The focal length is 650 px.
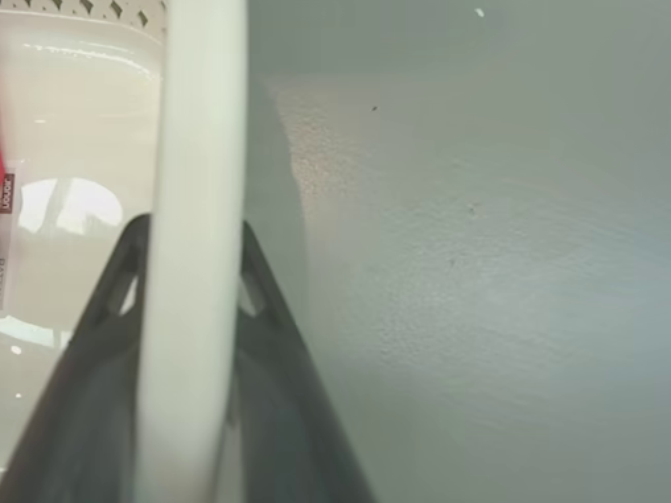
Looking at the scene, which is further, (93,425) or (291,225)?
(291,225)

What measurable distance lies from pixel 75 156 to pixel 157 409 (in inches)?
7.30

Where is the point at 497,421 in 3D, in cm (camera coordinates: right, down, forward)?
(5.2, 5.6, 23.1)

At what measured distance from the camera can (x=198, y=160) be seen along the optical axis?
73 millimetres

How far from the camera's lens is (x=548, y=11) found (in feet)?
0.795

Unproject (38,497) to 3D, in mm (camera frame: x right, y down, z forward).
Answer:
(-27, 23, 57)

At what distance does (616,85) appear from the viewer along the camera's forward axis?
9.45 inches

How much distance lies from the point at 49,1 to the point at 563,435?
228 millimetres

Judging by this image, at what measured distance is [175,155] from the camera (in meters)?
0.072

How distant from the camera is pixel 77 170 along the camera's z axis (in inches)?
9.01

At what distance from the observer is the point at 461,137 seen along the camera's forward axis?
0.238 m

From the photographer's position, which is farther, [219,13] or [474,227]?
[474,227]

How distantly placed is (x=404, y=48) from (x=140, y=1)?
3.77 inches

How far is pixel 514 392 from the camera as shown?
0.232m

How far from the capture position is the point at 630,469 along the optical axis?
0.231 m

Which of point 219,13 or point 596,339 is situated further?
point 596,339

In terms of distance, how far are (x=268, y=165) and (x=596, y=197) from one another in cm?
11.1

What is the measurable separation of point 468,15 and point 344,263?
10.0 centimetres

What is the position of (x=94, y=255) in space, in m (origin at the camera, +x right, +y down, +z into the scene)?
(-0.087, 0.002, 0.226)

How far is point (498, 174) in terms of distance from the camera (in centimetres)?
23.7

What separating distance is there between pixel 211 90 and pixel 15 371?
0.629 ft
